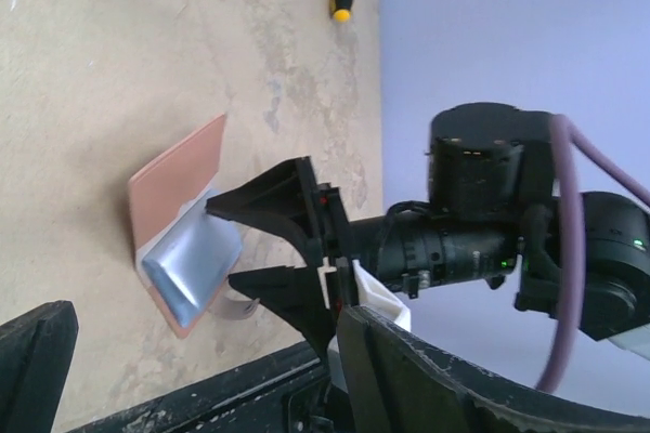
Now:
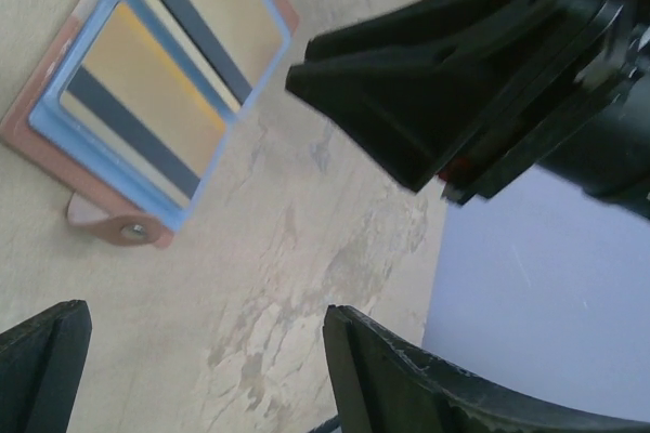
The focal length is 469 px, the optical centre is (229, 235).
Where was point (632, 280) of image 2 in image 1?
hidden
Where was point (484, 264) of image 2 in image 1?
hidden
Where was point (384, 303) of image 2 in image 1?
hidden
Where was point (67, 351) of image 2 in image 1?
on the gripper
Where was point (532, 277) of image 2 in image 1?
hidden
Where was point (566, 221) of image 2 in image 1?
hidden
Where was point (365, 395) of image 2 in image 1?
on the gripper
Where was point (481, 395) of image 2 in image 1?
on the gripper
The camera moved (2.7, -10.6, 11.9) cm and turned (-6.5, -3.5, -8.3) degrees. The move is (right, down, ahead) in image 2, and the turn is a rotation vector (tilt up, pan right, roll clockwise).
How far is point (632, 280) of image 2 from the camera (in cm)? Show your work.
Match in image 1: hidden, so can't triangulate
Depth: about 54.1 cm
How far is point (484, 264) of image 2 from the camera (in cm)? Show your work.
Match in image 1: hidden, so can't triangulate
Depth: about 64.3 cm
